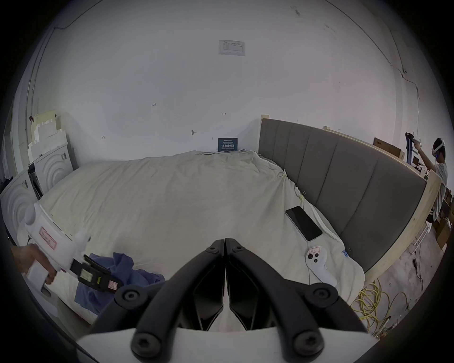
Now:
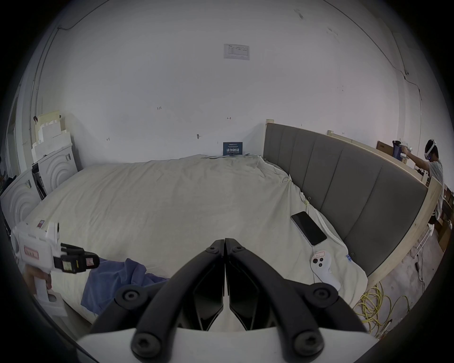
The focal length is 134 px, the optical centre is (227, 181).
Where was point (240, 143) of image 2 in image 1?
[235, 139]
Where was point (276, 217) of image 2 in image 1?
[270, 212]
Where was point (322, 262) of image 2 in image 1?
[317, 257]
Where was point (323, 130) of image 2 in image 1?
[319, 126]
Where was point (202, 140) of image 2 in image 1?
[197, 137]
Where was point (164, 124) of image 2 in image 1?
[159, 120]
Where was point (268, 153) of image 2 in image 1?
[262, 149]
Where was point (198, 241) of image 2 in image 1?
[191, 236]
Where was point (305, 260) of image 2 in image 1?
[300, 255]
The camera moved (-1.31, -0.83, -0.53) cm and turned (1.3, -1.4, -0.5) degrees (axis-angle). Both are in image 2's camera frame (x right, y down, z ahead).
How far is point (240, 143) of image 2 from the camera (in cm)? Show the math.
Same point in image 1: (235, 139)
Lens distortion: small
With the camera's turn undone = (235, 139) rotated by (-1.3, 1.4, 0.5) degrees = (239, 142)
Shift in x = 239 − 240 = -1 px, too small to triangulate
Estimated depth ≈ 119.3 cm
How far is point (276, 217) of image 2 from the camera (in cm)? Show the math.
Same point in image 1: (270, 212)
Lens distortion: small
With the camera's turn undone = (270, 212) rotated by (-1.3, 1.4, 0.5) degrees = (274, 216)
Shift in x = 274 − 276 = -2 px, too small to triangulate
Estimated depth ≈ 45.8 cm
